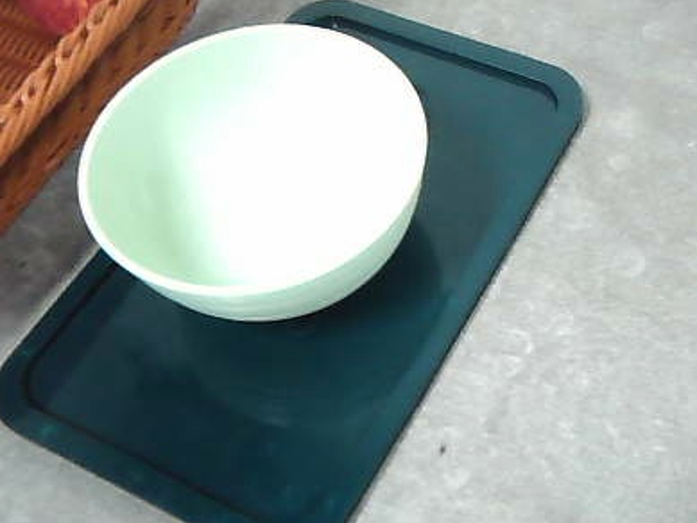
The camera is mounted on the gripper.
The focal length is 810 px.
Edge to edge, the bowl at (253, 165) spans 0.128m.
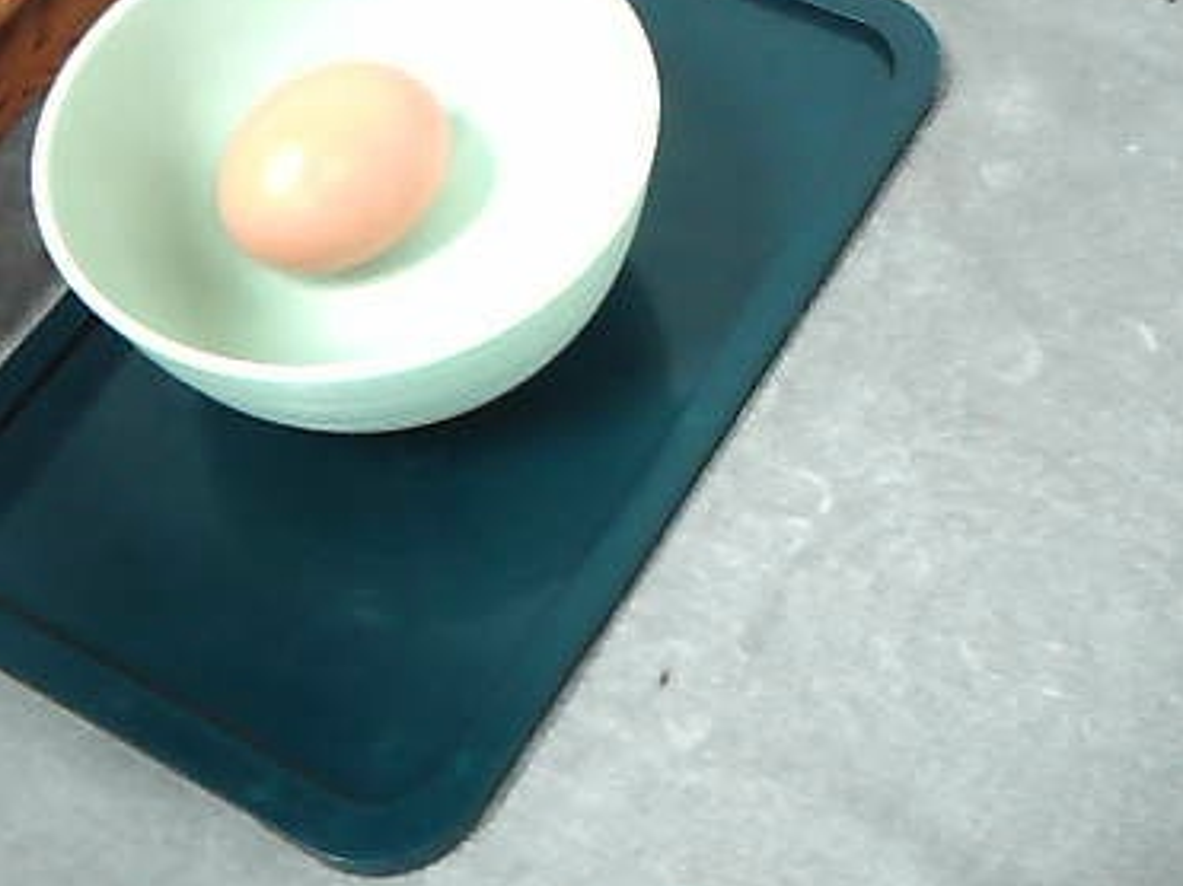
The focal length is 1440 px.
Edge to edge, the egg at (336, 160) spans 0.055m.
